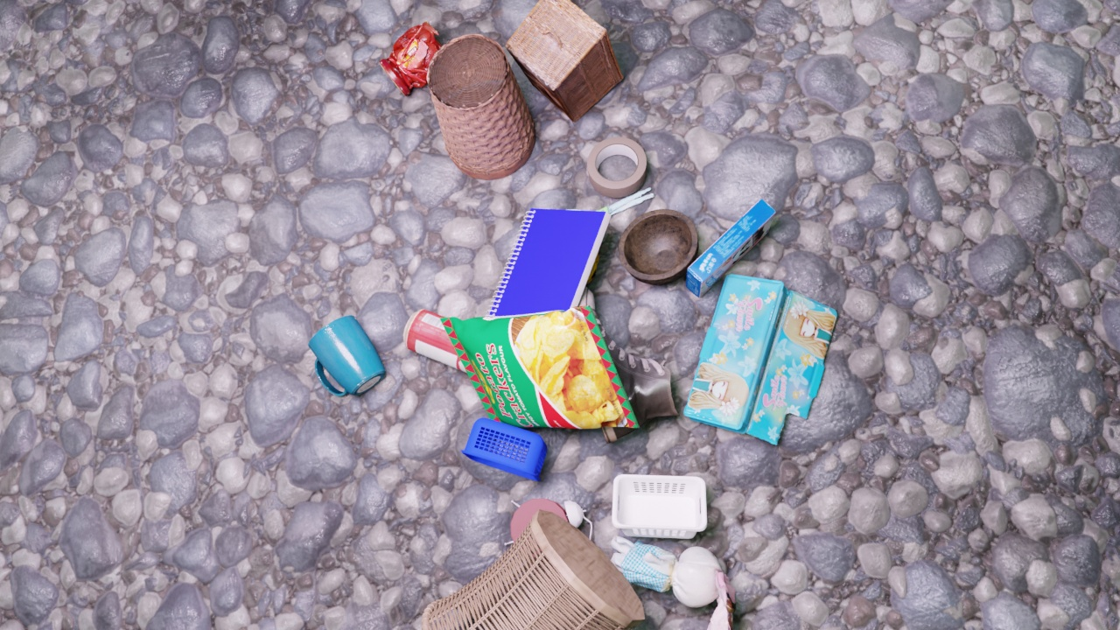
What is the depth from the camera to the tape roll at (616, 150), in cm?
127.2
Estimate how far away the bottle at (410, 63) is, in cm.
133.2
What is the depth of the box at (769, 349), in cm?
116.4
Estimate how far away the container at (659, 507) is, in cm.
112.9
